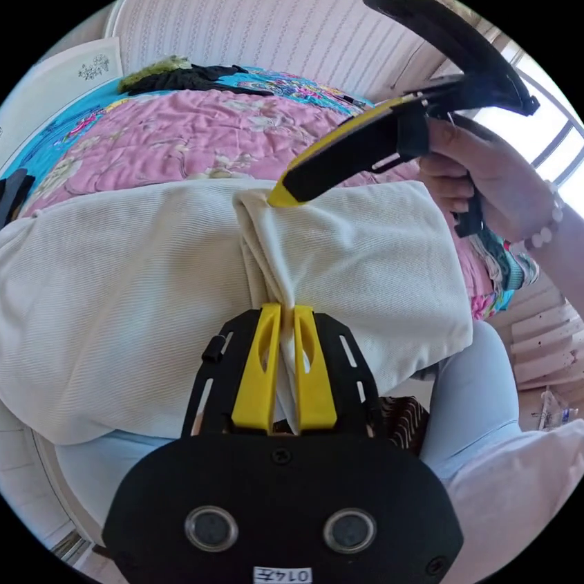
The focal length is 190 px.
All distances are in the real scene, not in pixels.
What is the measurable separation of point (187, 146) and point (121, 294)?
0.351 m

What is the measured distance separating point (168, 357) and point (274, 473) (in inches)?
6.28

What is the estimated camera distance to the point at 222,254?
0.644 ft

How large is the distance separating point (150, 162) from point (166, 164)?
4.1 cm

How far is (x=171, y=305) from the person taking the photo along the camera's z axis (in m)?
0.164

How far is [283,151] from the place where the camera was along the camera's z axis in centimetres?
39.9

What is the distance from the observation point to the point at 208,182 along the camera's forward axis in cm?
23.0

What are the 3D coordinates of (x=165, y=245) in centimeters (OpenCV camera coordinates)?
(-13.3, -5.1, 17.8)

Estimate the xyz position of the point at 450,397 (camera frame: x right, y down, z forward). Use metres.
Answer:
(0.358, 0.229, 0.307)

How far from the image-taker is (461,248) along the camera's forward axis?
0.518 meters

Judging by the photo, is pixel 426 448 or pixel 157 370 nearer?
pixel 157 370

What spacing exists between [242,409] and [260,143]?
525 millimetres

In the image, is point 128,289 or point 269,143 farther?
point 269,143

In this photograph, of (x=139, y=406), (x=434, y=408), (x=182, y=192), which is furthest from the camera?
(x=434, y=408)

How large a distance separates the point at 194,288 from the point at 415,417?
0.467 meters

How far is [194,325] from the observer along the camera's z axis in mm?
168

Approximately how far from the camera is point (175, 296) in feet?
0.551

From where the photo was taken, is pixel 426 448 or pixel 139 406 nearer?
pixel 139 406

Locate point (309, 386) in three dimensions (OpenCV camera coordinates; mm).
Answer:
(7, 37, 71)

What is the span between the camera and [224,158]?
313mm

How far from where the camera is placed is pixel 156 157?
0.880ft

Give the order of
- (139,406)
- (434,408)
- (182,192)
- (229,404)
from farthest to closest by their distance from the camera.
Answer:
(434,408), (182,192), (139,406), (229,404)

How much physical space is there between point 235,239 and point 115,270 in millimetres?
135
